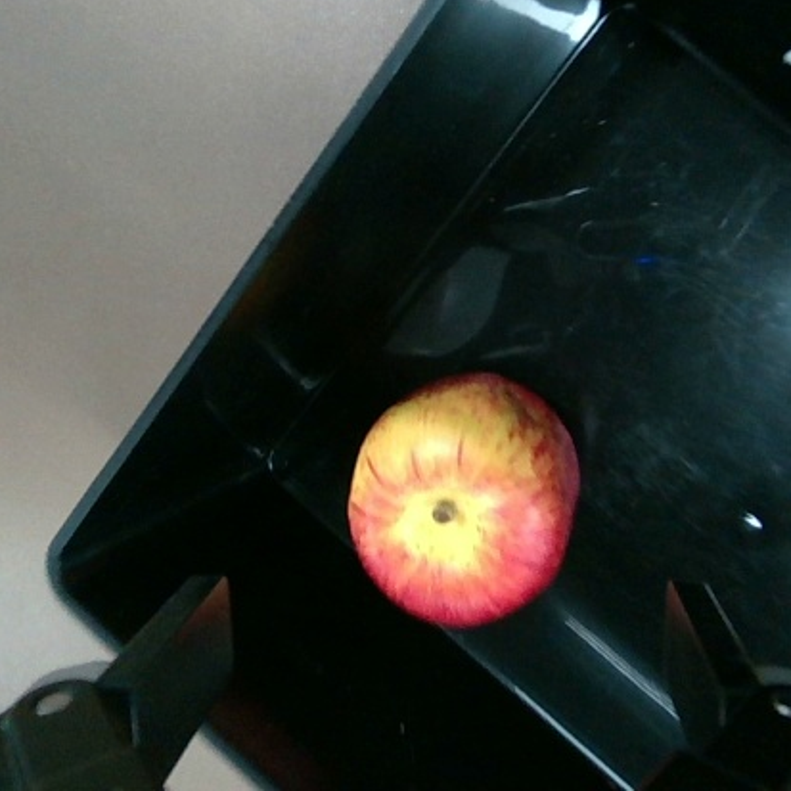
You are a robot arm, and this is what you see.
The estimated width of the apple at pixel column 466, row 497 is 0.071 metres.
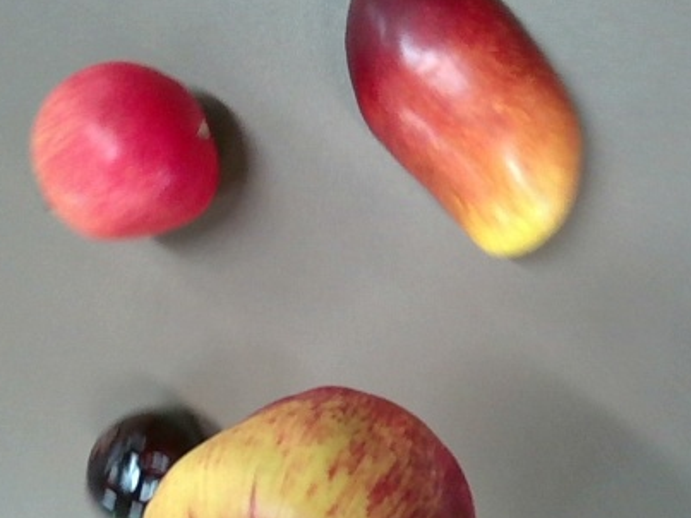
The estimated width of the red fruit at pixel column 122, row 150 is 0.076 metres.
